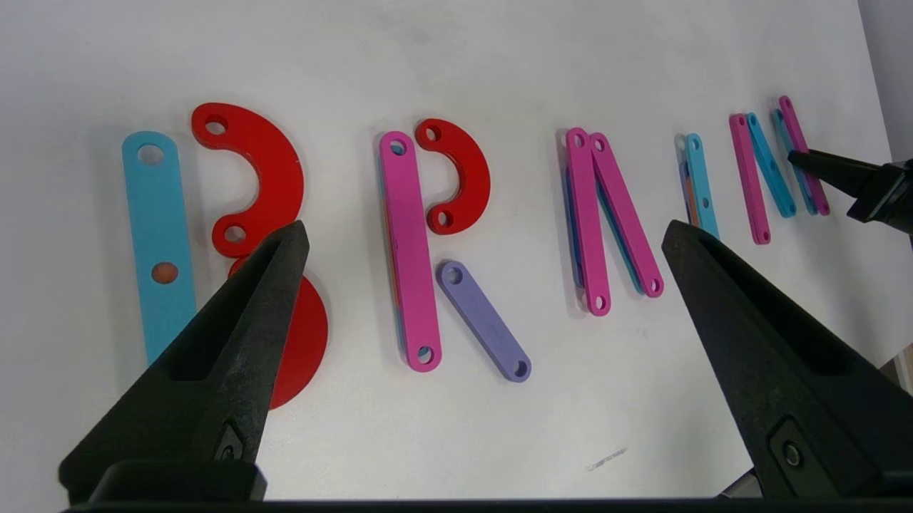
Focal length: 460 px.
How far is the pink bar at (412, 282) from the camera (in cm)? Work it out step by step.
Physical span ≈ 13.0 cm
Opposite edges: (394, 132), (423, 371)
Apparent span = √((423 − 394)² + (371 − 132)²) = 241 px
Depth = focal length × physical span / apparent span = 460 × 13.0 / 241 = 24.8 cm
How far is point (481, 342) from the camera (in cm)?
27.3
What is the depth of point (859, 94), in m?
0.598
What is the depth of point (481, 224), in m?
0.287
